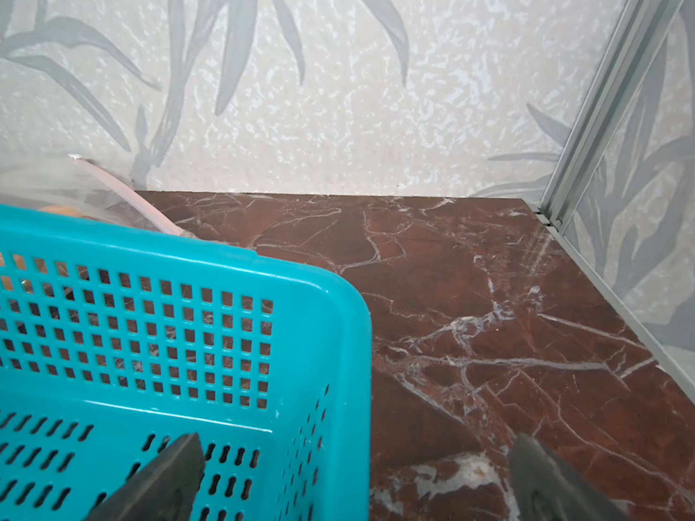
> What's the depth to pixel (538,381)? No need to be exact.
0.23 m
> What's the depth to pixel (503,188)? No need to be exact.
0.46 m
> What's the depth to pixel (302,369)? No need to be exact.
0.17 m
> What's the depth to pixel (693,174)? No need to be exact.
0.29 m
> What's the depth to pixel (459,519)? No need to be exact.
0.17 m
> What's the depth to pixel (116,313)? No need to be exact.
0.17 m
